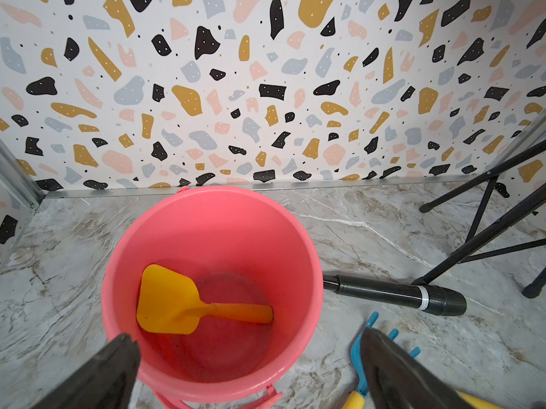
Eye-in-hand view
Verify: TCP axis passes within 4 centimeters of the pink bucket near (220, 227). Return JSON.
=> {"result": false}
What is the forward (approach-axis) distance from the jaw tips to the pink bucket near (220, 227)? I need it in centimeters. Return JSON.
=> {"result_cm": 22}
